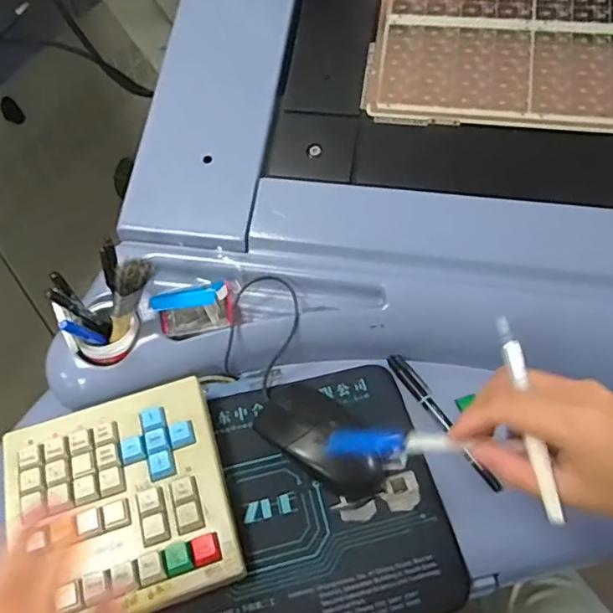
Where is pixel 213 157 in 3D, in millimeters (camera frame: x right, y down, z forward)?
(-90, -144, 532)

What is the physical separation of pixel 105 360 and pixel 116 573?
6.93 inches

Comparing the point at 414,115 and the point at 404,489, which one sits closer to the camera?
the point at 404,489

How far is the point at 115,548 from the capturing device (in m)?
0.392

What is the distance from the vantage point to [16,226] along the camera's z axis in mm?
1006

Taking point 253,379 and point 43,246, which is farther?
point 43,246

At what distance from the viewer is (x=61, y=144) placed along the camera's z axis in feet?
3.476

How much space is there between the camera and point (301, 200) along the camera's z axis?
513mm

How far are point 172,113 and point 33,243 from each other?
64.6 centimetres

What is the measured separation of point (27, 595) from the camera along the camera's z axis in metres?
0.245

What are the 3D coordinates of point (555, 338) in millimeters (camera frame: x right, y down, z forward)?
(218, 28, 482)

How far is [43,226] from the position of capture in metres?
1.066

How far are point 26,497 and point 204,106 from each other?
0.382m

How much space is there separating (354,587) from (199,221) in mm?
334

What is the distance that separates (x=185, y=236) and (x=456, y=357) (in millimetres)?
270

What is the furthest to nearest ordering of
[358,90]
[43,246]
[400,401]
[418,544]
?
[43,246], [358,90], [400,401], [418,544]

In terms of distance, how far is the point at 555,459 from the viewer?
305mm

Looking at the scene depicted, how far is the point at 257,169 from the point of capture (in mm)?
527

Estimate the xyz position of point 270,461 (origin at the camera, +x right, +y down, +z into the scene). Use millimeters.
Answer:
(-30, 127, 453)

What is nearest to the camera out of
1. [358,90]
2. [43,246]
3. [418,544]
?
[418,544]

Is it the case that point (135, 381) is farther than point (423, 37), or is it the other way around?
point (423, 37)

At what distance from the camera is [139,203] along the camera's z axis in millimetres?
520

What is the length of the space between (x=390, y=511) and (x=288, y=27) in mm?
473
